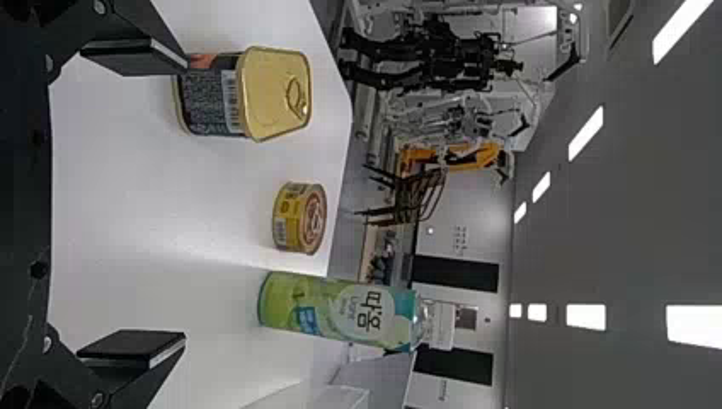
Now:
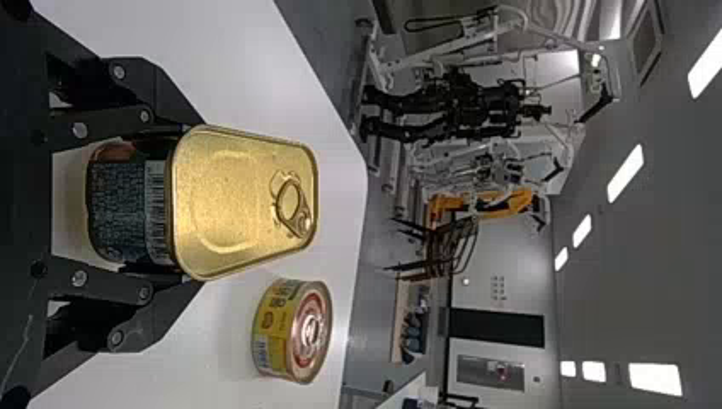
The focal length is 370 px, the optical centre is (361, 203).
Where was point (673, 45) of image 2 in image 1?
[645, 9]
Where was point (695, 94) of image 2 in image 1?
[657, 60]
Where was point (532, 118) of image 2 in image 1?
[504, 73]
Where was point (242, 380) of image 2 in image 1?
[266, 248]
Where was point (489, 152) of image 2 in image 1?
[461, 105]
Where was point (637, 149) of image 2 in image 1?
[599, 110]
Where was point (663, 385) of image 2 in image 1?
[591, 322]
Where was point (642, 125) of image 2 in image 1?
[607, 87]
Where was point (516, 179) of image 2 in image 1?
[485, 133]
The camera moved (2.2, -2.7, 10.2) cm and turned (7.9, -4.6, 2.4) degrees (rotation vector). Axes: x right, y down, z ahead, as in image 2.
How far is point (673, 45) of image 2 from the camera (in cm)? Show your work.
Match in image 1: (645, 9)
Lens distortion: small
Without the rotation = (645, 9) rotated by (-7.9, 4.6, -2.4) degrees = (667, 48)
Parallax in x = 667 - 673 = -6 px, too small to triangulate
Estimated depth ~ 374.9 cm
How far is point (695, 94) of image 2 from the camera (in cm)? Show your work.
Match in image 1: (657, 60)
Lens distortion: small
Without the rotation = (657, 60) rotated by (-7.9, 4.6, -2.4) degrees = (688, 95)
Parallax in x = 688 - 695 = -7 px, too small to triangulate
Estimated depth ~ 333.3 cm
